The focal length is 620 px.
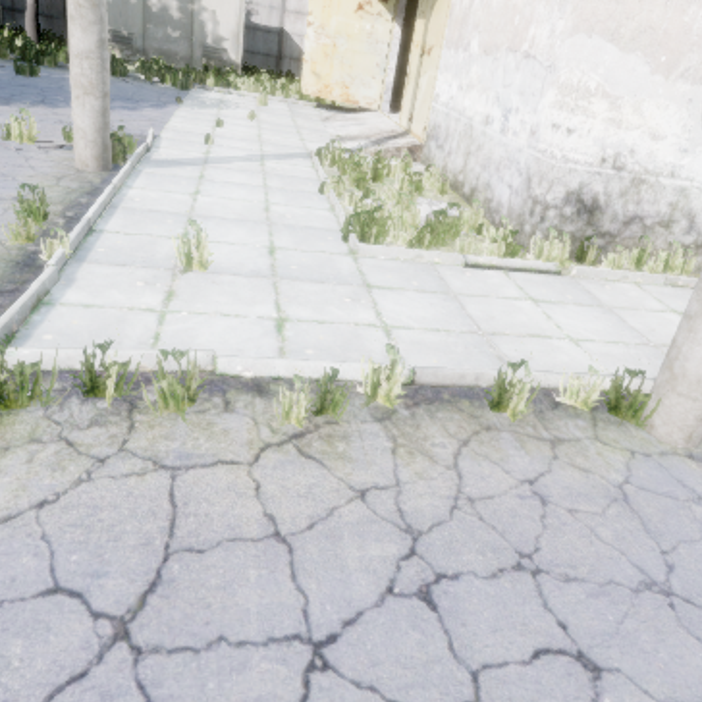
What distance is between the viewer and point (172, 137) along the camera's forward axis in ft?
40.7

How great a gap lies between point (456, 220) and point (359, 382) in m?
4.68

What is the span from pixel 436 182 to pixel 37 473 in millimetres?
9398

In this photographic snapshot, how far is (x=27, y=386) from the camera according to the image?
156 inches

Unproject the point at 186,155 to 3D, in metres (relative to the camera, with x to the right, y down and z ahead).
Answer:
(-2.91, -3.51, 11.20)

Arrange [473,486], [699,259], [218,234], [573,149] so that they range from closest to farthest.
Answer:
[473,486]
[218,234]
[573,149]
[699,259]

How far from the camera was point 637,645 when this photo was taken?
2991 mm

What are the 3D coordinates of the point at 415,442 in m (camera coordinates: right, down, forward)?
(0.46, 0.63, 4.27)

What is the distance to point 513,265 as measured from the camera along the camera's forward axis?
26.2 feet

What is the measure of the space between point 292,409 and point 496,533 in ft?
5.43

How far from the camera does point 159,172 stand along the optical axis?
9813 millimetres

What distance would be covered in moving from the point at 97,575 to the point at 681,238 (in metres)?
9.05

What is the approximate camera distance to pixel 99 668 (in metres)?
2.57

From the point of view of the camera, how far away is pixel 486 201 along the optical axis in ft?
34.1

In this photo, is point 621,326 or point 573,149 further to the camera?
point 573,149

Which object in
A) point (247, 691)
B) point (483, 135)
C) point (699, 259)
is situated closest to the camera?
point (247, 691)

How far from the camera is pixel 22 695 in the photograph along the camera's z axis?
244 cm

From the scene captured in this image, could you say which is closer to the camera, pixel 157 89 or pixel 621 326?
pixel 621 326

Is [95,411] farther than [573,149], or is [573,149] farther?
[573,149]

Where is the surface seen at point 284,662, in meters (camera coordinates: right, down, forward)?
(-0.28, 1.34, 2.69)

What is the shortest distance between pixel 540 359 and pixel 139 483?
367 cm

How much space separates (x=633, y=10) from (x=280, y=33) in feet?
76.3

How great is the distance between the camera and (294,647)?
276 cm
